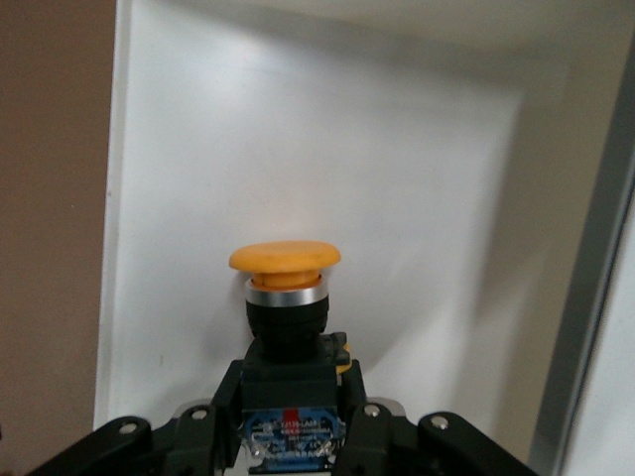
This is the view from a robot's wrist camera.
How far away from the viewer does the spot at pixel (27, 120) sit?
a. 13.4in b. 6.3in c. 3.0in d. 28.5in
a.

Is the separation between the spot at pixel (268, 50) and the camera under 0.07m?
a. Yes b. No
b.

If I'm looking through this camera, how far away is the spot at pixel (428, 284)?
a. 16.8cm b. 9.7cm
a.

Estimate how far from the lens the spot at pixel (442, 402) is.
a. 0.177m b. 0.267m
a.

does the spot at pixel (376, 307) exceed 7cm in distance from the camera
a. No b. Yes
b.

